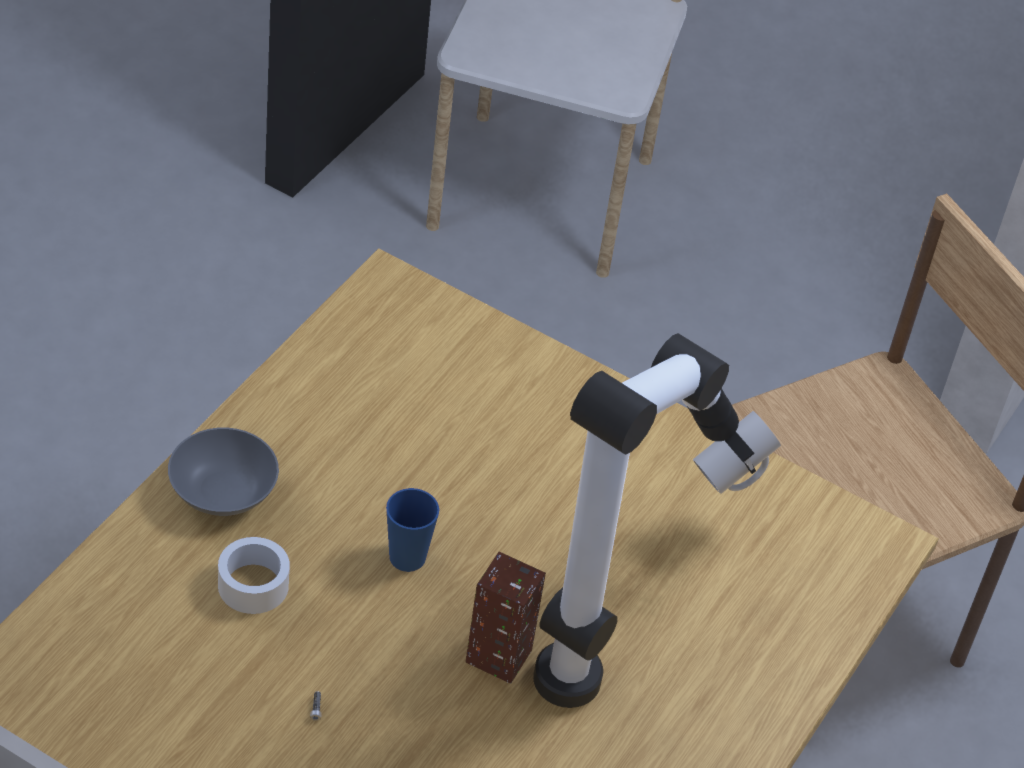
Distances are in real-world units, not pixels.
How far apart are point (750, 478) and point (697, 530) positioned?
0.135m

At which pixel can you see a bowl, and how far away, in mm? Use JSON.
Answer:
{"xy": [223, 471], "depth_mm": 3541}

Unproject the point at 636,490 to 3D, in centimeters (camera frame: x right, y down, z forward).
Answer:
(18.9, 16.2, 360.2)

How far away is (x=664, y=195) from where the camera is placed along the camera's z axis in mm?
5232

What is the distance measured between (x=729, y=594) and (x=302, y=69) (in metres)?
1.831

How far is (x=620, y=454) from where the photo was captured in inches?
115.48

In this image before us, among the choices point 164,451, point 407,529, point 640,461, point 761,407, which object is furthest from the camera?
point 164,451

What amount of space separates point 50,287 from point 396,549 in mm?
1697

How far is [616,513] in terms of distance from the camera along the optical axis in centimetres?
303.7

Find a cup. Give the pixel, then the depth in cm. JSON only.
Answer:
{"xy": [410, 527], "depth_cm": 346.3}

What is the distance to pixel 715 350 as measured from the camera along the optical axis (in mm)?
4927

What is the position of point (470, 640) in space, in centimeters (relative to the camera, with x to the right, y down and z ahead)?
(-5.8, 35.8, 331.4)

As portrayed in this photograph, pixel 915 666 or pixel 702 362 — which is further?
pixel 915 666

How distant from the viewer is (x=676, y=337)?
3159mm

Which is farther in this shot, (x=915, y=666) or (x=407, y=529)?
(x=915, y=666)

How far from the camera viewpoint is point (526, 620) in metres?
3.257

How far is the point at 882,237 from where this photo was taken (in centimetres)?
521.0

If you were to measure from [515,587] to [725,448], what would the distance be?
1.318 feet

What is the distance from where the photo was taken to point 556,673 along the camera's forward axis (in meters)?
3.304
